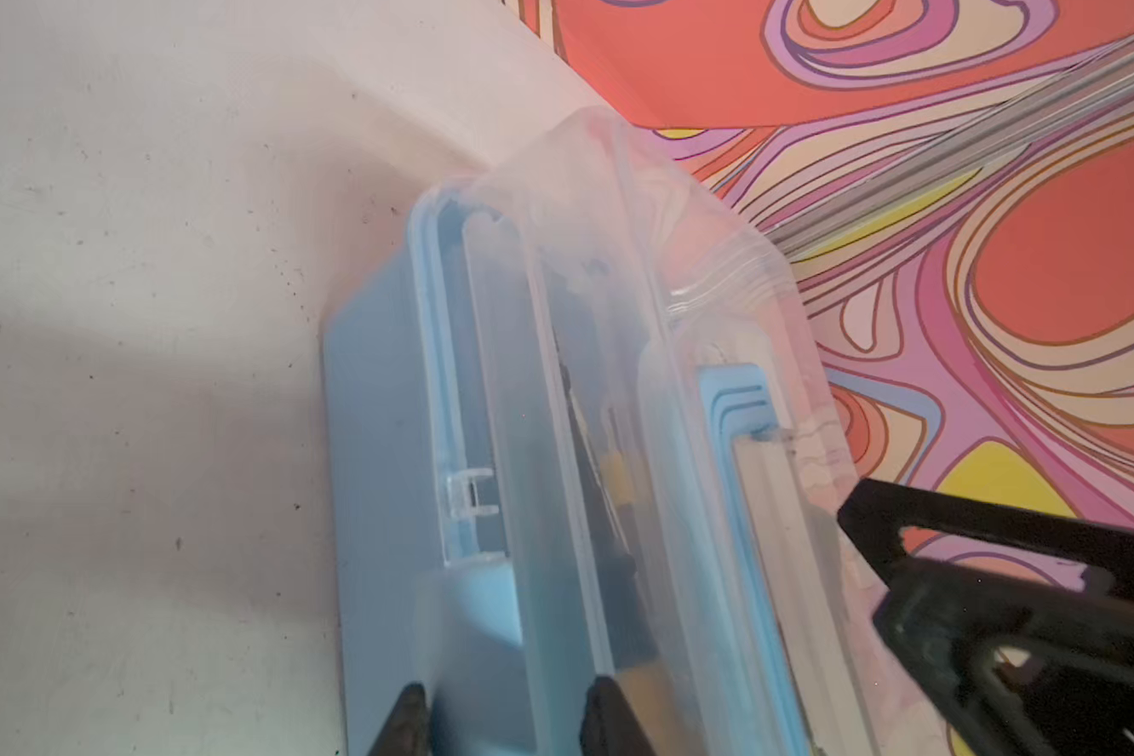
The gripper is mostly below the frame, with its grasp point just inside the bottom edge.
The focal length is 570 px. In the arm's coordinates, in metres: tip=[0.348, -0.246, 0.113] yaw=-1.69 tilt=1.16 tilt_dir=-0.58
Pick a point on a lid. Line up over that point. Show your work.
Lid: at (643, 459)
Going straight down, the gripper lands at: (234, 726)
Offset right in the picture ~ 0.031 m
Offset up in the picture ~ 0.049 m
Picture right, in the arm's axes = (cos(yaw), sin(yaw)) = (cos(-1.69), sin(-1.69)) = (-0.119, -0.993)
Picture up, in the arm's axes = (-sin(yaw), cos(yaw)) = (0.993, -0.119)
Move = offset right * picture right + offset up * picture up = 0.031 * (-0.119, -0.993) + 0.049 * (0.993, -0.119) = (0.045, -0.037) m
New position = tip + move = (0.348, -0.246) + (0.045, -0.037) = (0.393, -0.283) m
Distance to move = sqrt(0.045**2 + (-0.037)**2) = 0.058 m
Lined up before moving (within 0.02 m)? 0.058 >= 0.02, so no
